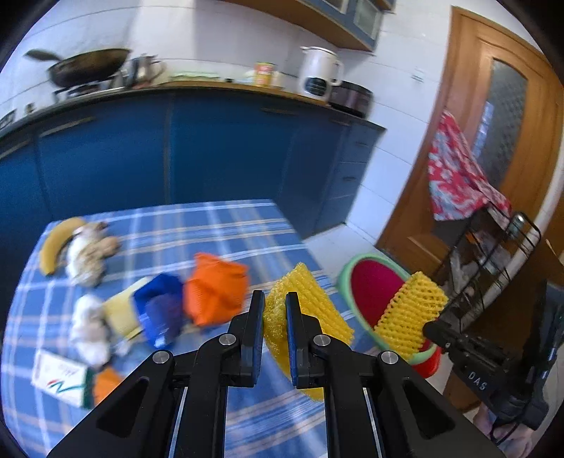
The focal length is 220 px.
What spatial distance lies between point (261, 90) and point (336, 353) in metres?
0.71

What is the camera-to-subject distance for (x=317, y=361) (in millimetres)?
67

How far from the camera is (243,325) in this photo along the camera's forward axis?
85 mm

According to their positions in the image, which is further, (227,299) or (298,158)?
(298,158)

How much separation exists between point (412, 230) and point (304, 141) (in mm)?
924

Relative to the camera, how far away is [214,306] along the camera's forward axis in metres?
0.22

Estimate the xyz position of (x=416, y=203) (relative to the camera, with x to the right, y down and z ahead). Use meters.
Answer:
(0.867, -0.229, 1.138)

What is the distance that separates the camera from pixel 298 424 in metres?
0.16

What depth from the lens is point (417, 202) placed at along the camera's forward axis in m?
1.13

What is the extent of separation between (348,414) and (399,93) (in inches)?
60.19

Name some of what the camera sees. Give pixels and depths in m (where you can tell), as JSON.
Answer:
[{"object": "table", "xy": [219, 218], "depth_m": 0.409}, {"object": "blue plastic wrapper", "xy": [160, 310], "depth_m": 0.195}, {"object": "curved banana", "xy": [56, 242]}, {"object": "orange mesh bag", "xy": [215, 296]}, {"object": "flat carton", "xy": [59, 377]}]

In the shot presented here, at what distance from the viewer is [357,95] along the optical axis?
101.6 cm

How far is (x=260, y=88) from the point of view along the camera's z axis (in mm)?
552

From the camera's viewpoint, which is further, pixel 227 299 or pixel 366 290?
pixel 366 290

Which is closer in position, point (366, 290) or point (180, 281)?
point (180, 281)

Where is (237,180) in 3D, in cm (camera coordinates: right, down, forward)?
(-13.9, -21.3, 73.7)

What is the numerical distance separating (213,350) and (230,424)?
6.49 inches

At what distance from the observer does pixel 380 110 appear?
110.8cm
